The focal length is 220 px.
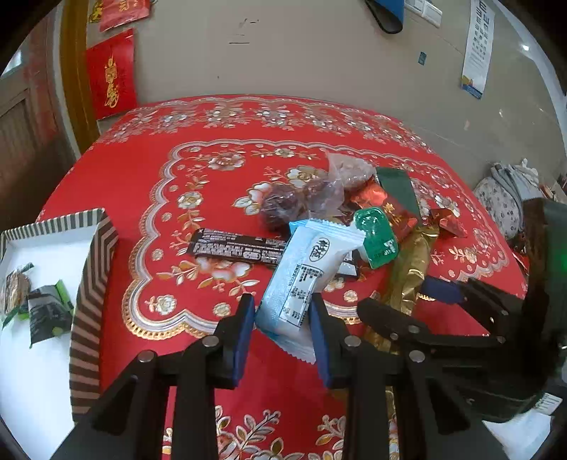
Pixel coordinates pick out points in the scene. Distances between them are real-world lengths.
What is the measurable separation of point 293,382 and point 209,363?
3.15 inches

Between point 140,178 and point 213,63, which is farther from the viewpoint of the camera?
point 213,63

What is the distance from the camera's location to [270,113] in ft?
1.302

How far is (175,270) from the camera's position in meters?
0.160

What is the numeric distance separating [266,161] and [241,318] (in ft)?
0.740

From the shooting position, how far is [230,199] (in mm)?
217

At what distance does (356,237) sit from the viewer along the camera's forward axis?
0.395 ft

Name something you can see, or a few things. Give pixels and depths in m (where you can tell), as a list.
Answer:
- striped box (92, 283)
- pale blue snack packet (304, 276): 0.114 m
- cloth (437, 131): 0.610 m
- black bar (233, 245): 0.174 m

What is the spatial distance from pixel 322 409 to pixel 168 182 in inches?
10.53

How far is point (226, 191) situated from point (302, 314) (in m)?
0.163

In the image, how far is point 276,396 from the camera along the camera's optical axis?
0.376 ft

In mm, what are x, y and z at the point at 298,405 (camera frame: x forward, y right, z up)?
(112, 12, -105)

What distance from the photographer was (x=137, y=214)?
0.622 ft

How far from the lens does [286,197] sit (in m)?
0.159

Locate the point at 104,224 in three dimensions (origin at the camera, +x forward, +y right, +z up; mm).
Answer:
(139, -148, 16)

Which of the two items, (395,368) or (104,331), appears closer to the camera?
(395,368)

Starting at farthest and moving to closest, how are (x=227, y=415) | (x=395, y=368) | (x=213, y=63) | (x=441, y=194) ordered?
(x=213, y=63) → (x=441, y=194) → (x=227, y=415) → (x=395, y=368)

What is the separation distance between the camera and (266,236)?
193 millimetres
